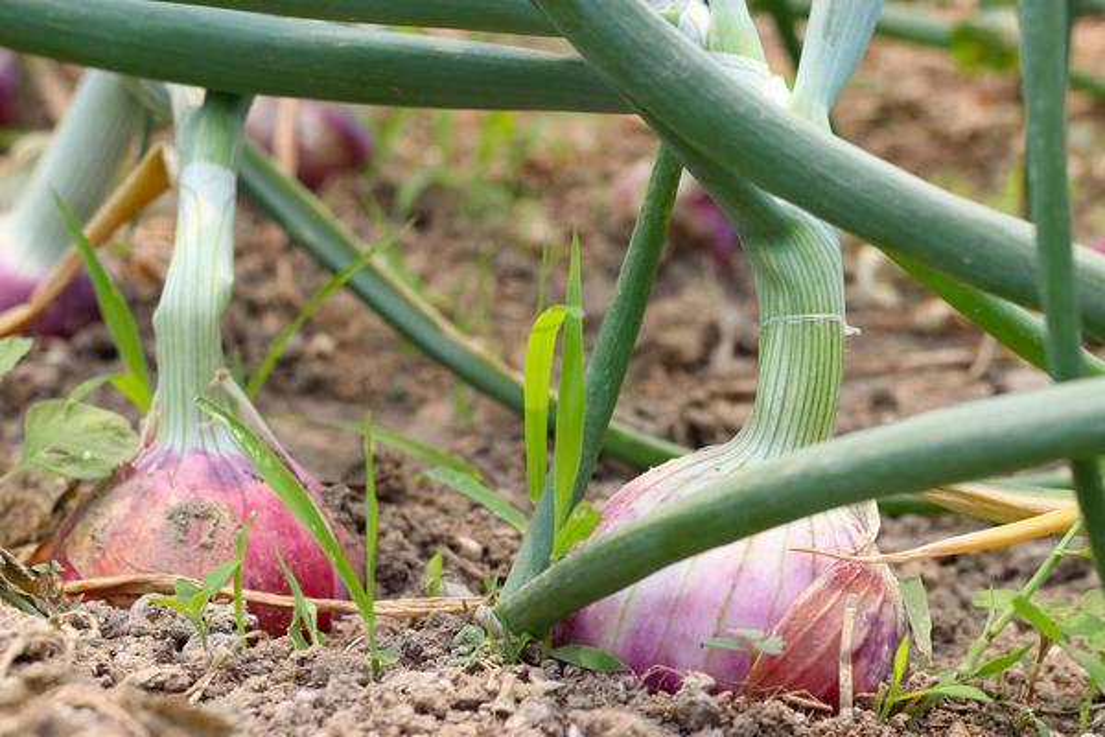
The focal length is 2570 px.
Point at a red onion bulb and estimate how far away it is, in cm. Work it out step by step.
Location: (197, 529)
Edges: (76, 511), (356, 551)
Size in pixels = sqrt((356 - 76)^2 + (551 - 511)^2) = 283 px
Real size ≈ 6.7 cm
Distance = focal length * real size / size in pixels = 2570 * 6.7 / 283 = 60.8 cm
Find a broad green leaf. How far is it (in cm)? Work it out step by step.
Location: (571, 393)
Edges: (557, 529), (579, 238)
Size in pixels = sqrt((579 - 557)^2 + (529 - 238)^2) = 292 px
Real size ≈ 6.4 cm
Distance = focal length * real size / size in pixels = 2570 * 6.4 / 292 = 56.3 cm
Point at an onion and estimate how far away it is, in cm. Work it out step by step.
Location: (185, 439)
Edges: (199, 96), (199, 575)
Size in pixels = 575 - 96 = 479 px
Real size ≈ 11.6 cm
Distance = focal length * real size / size in pixels = 2570 * 11.6 / 479 = 62.2 cm
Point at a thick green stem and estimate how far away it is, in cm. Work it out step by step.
Location: (606, 356)
Edges: (514, 588), (676, 161)
Size in pixels = sqrt((676 - 514)^2 + (588 - 161)^2) = 457 px
Real size ≈ 10.5 cm
Distance = focal length * real size / size in pixels = 2570 * 10.5 / 457 = 59.0 cm
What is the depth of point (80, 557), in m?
0.62
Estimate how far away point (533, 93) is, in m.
0.64
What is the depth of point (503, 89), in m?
0.64
